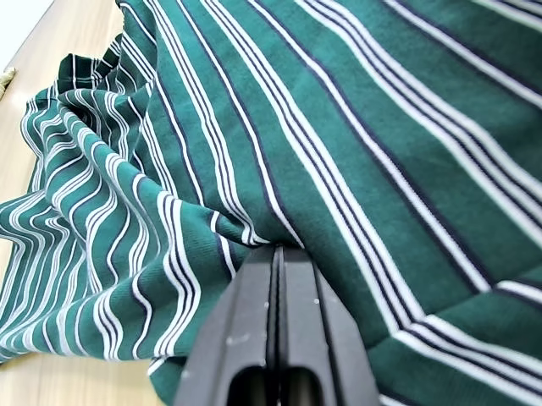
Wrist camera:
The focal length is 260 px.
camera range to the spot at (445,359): 68 mm
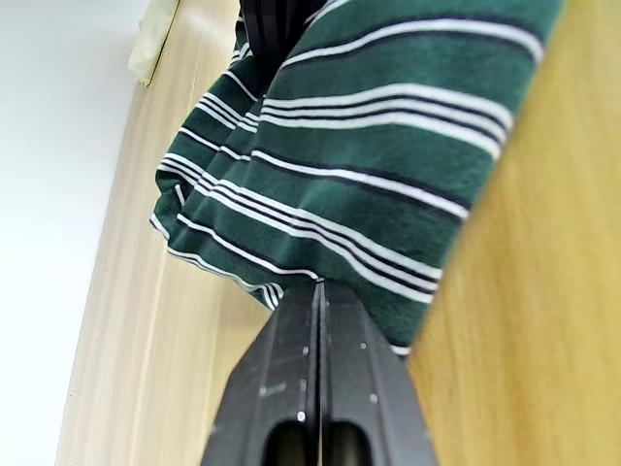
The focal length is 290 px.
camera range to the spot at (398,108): 83 mm
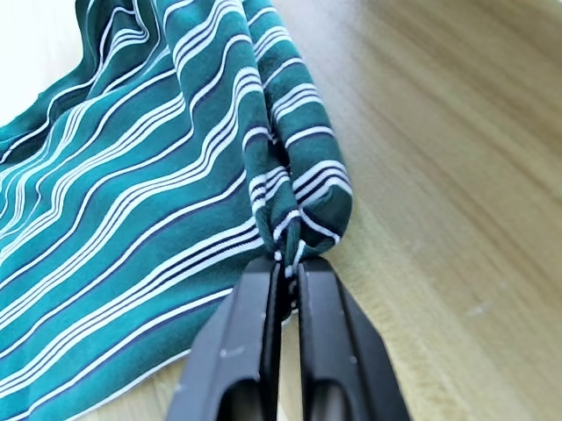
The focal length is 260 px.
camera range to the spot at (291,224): 90 mm
